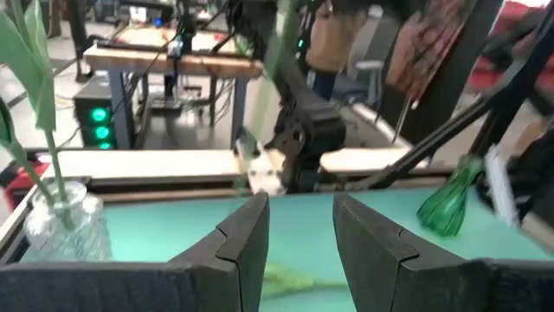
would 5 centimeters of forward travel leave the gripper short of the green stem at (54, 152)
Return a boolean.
true

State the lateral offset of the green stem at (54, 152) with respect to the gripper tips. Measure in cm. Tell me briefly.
From here, 16.6 centimeters to the left.

